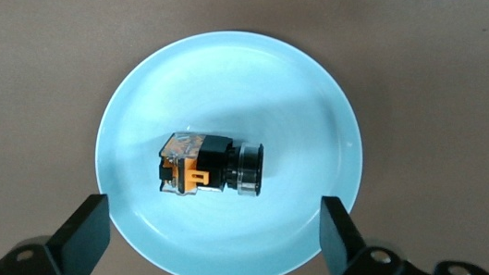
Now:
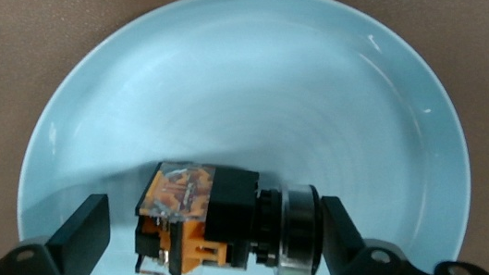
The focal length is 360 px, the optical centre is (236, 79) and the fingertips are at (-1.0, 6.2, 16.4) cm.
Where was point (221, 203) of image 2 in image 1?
[206, 151]
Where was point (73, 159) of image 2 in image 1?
[123, 131]
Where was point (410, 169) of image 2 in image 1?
[330, 138]
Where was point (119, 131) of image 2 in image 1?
[150, 114]
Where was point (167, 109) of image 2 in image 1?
[178, 101]
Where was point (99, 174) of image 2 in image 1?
[138, 140]
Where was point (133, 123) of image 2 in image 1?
[158, 109]
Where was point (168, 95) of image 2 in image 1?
[178, 93]
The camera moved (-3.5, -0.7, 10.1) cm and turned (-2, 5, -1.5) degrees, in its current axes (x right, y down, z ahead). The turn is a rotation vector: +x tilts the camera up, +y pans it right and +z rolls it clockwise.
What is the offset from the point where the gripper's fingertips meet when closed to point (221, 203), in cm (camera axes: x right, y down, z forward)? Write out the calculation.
In image 1: (206, 151)
Lens distortion: small
Without the rotation = (206, 151) rotated by (2, -5, 1.5) degrees = (173, 138)
Disparity in y = 138 - 203 = -65 px
Pixels from centre = 138 - 79 = 59 px
Depth = (focal length * move down - pixels from centre * move ahead) / disparity = (360 * (-0.7) - 59 * 10.1) / (-65) = (-252 - 595.9) / (-65) = -847.9 / (-65) = 13.0 cm
Right of the camera = (x - centre x) * depth / focal length = (221 - 236) * 13.0 / 360 = -0.5 cm
Down from the camera = (y - centre y) * depth / focal length = (203 - 79) * 13.0 / 360 = 4.5 cm
From the fingertips = (right, down, depth) - fingertips = (-0.5, 4.5, 13.0) - (-1.0, 6.2, 16.4) = (0.5, -1.7, -3.4) cm
Between the fingers? no
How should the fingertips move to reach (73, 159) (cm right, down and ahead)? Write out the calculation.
In image 1: (123, 131)
Lens distortion: small
Without the rotation = (123, 131) rotated by (2, -5, 1.5) degrees = (87, 116)
Disparity in y = 116 - 159 = -43 px
Pixels from centre = 116 - 79 = 37 px
Depth = (focal length * move down - pixels from centre * move ahead) / disparity = (360 * (-0.7) - 37 * 10.1) / (-43) = (-252 - 373.7) / (-43) = -625.7 / (-43) = 14.6 cm
Right of the camera = (x - centre x) * depth / focal length = (73 - 236) * 14.6 / 360 = -6.6 cm
Down from the camera = (y - centre y) * depth / focal length = (159 - 79) * 14.6 / 360 = 3.2 cm
From the fingertips = (right, down, depth) - fingertips = (-6.6, 3.2, 14.6) - (-1.0, 6.2, 16.4) = (-5.6, -3.0, -1.8) cm
Between the fingers? no
